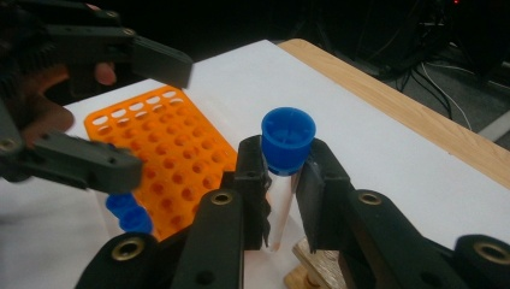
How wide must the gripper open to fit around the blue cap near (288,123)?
Just about 1.2 cm.
